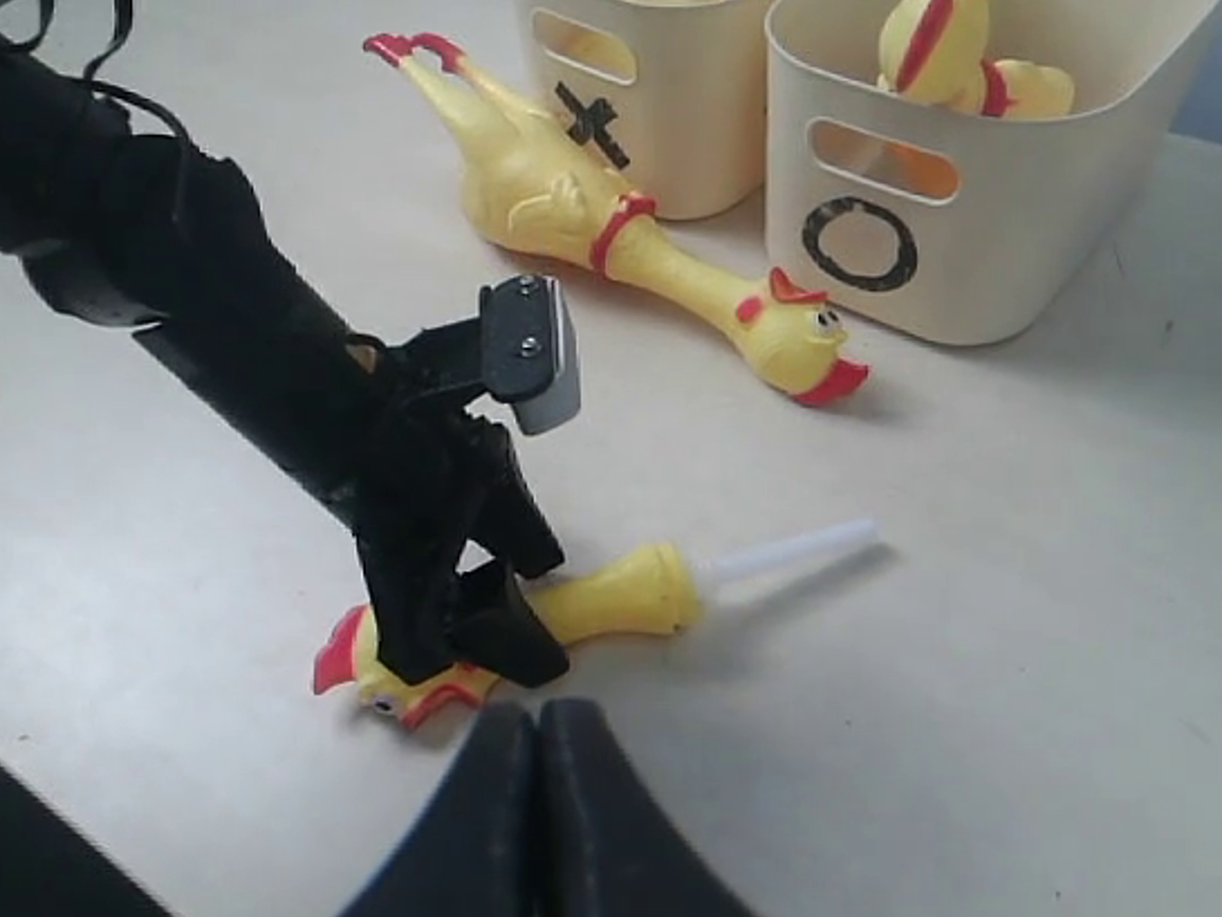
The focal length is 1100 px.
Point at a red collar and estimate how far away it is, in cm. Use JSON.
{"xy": [633, 202], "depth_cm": 60.9}
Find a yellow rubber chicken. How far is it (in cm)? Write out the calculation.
Location: (537, 196)
Edge pixels: (447, 126), (845, 394)
Span in the image = sqrt((845 - 447)^2 + (394 - 126)^2) = 480 px
Actual span: about 27.0 cm
Distance from the camera = focal length * actual span / span in the image = 1100 * 27.0 / 480 = 61.9 cm
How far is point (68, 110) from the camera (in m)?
0.299
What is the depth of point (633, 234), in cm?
60.4
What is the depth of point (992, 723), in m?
0.454
